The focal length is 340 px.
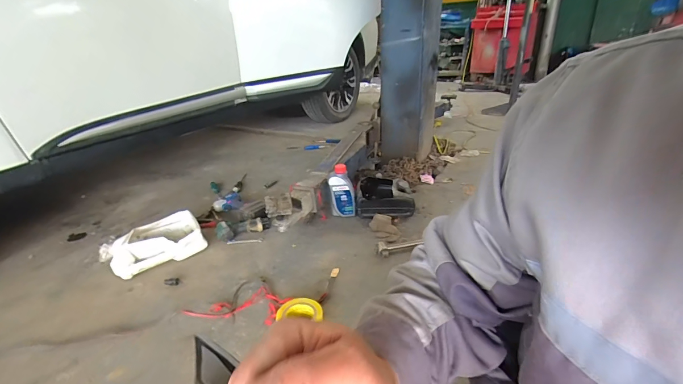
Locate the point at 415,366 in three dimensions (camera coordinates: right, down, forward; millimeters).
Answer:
(53, 125, 244)

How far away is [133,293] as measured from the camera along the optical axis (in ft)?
3.455

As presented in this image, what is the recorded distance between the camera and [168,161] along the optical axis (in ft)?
6.456

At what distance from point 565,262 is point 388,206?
3.857 ft

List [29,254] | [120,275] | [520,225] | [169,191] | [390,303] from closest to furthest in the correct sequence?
1. [520,225]
2. [390,303]
3. [120,275]
4. [29,254]
5. [169,191]

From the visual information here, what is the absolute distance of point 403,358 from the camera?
0.771 feet

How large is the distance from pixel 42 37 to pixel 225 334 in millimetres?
1927

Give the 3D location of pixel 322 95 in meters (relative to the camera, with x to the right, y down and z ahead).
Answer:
(-0.142, -0.724, 2.536)

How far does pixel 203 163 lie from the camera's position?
2.020 m

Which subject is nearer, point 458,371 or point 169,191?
point 458,371

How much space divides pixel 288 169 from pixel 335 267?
37.44 inches

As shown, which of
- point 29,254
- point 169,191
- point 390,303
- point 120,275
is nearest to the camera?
point 390,303

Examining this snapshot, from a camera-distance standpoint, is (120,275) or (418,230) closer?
(120,275)

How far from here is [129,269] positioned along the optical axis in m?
1.098

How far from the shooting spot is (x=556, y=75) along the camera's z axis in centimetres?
22.1

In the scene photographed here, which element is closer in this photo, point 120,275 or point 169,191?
point 120,275

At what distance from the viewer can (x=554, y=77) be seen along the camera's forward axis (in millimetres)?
221

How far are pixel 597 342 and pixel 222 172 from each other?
6.518 feet

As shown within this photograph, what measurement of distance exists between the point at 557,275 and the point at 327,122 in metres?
2.689

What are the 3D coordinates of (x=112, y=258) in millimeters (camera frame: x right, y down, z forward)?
(-762, 220, 1127)

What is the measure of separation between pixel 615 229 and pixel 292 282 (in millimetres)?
973

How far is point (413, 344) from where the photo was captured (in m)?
0.253

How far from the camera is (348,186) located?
4.462ft
